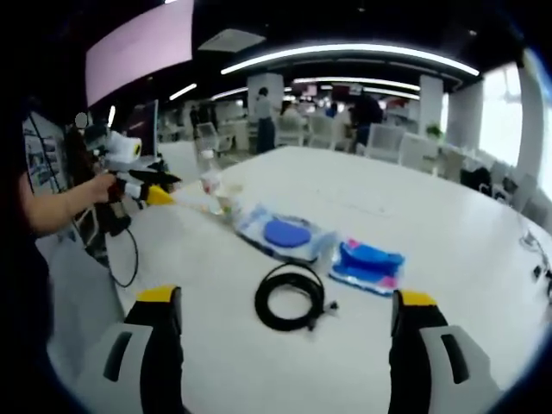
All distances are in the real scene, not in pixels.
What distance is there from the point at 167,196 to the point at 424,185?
2.904 ft

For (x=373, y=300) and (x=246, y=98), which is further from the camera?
(x=246, y=98)

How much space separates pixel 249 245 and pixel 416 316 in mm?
352

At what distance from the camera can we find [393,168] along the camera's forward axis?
791mm

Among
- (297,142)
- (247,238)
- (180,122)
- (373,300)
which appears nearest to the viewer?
(373,300)

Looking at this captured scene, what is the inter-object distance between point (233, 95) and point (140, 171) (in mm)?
5782

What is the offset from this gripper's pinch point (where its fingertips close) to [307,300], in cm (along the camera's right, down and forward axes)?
(2.5, 8.8, 13.6)

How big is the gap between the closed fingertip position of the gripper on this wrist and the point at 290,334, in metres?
0.149

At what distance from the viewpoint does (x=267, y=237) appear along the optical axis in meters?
0.383

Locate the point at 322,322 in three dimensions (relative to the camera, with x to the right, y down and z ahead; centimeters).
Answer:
(5.6, 16.4, 22.9)

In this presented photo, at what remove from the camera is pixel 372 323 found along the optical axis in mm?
214

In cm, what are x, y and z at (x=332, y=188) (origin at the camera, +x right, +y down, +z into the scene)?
(16.4, -7.5, 60.6)

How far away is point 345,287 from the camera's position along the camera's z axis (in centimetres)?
27.9

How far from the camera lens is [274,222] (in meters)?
0.434

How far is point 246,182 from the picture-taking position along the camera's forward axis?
0.677 meters

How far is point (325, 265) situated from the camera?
327 millimetres

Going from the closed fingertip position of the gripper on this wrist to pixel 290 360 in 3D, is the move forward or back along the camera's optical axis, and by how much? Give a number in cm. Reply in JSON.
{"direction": "forward", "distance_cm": 5.2}

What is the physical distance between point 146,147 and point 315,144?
2627mm

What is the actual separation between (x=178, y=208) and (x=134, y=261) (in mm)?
252

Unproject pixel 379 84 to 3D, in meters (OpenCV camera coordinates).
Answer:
(2.826, -3.740, 3.901)

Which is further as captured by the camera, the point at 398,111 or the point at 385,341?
the point at 398,111

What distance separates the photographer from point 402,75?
3.483m

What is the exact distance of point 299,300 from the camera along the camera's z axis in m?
0.265

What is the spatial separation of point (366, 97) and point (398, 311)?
3066 mm

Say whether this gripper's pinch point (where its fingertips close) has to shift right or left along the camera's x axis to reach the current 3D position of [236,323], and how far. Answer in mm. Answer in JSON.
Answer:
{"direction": "left", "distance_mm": 83}

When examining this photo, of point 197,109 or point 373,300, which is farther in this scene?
point 197,109

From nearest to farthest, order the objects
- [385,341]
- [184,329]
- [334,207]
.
[385,341]
[184,329]
[334,207]
